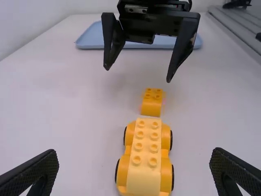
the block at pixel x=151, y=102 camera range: 25cm
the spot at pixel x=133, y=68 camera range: 38cm
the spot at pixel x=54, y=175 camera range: 9cm
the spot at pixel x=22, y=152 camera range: 22cm
